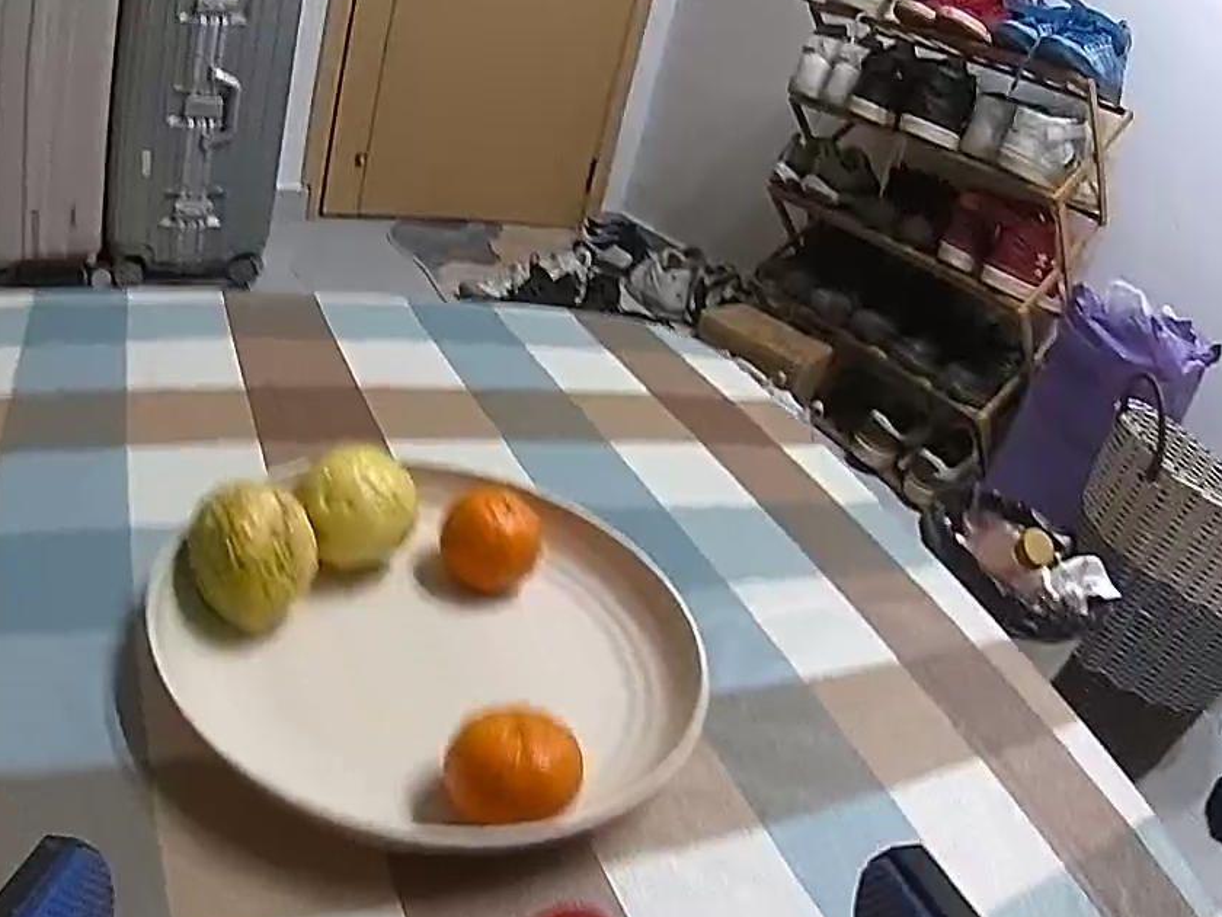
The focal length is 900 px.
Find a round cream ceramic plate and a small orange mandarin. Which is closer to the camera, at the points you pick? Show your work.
Round cream ceramic plate: at (348, 702), depth ≈ 34.8 cm
Small orange mandarin: at (509, 767), depth ≈ 29.3 cm
Compare the depths: 29.3 < 34.8
Closer: small orange mandarin
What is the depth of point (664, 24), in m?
2.539
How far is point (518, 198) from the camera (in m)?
2.787
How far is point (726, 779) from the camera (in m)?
0.357
